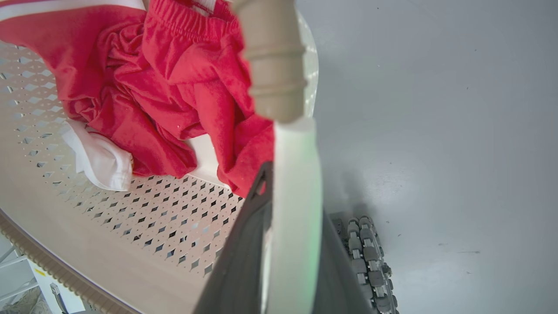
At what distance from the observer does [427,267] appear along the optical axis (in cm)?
41.1

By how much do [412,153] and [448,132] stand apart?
58 mm

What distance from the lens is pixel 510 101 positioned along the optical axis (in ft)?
0.926

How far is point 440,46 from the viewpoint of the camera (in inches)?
11.19

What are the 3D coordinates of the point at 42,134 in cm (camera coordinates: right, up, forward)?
(-25.5, 2.2, 22.4)

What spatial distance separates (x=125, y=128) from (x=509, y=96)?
0.501 m

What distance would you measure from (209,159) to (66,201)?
0.145 meters

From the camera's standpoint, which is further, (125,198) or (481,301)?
(481,301)

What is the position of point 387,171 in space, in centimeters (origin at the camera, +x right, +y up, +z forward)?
(19.1, -2.8, 36.6)

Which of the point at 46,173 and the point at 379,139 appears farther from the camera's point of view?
the point at 379,139

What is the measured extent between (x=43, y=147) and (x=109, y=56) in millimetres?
122

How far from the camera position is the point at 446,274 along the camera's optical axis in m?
0.404

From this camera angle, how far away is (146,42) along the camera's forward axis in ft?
0.638

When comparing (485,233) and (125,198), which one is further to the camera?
(485,233)

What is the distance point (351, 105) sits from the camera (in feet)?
1.132

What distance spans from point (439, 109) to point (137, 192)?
1.371ft

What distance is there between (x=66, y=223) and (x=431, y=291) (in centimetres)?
60.6

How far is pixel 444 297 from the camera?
0.422 metres

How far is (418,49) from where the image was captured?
0.293 metres

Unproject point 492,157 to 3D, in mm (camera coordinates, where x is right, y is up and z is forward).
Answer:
(331, -5, 313)

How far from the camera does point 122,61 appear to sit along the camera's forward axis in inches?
8.96
